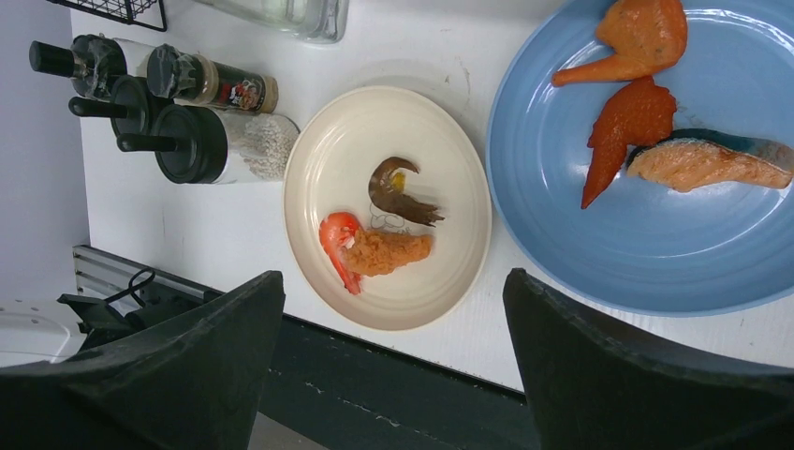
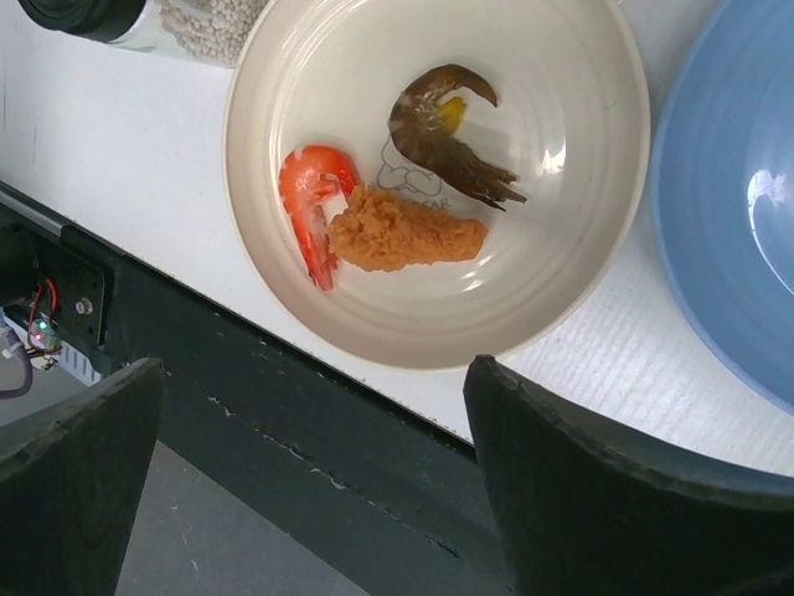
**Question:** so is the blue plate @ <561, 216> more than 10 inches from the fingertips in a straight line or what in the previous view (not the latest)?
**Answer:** Nope

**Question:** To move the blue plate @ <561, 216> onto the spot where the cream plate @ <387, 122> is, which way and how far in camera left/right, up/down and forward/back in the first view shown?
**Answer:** 4.7 inches to the left / 3.1 inches up / 2.2 inches forward

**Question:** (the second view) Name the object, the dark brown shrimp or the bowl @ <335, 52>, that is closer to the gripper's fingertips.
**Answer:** The dark brown shrimp

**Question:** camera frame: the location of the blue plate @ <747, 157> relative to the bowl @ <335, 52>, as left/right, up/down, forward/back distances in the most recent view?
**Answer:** 5.8 inches to the right / 2.8 inches down / 2.8 inches back

